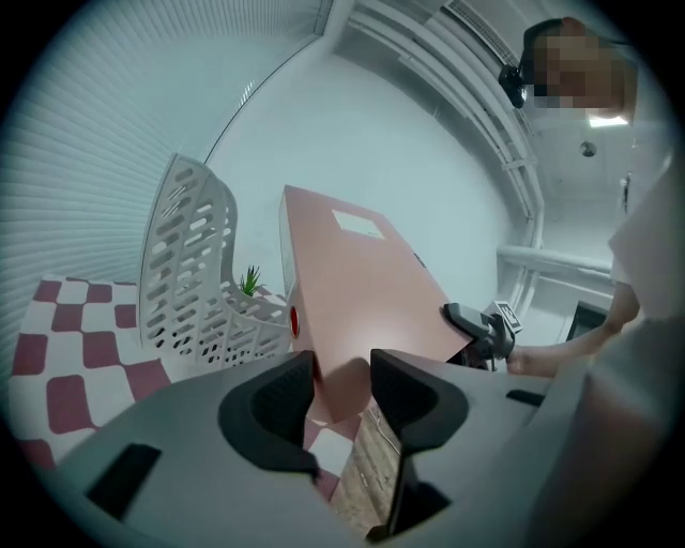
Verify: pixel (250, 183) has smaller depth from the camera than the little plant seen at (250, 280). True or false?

False.

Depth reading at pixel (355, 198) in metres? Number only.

0.971

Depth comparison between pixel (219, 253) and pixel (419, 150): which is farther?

pixel (419, 150)

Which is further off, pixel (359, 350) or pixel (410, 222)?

pixel (410, 222)

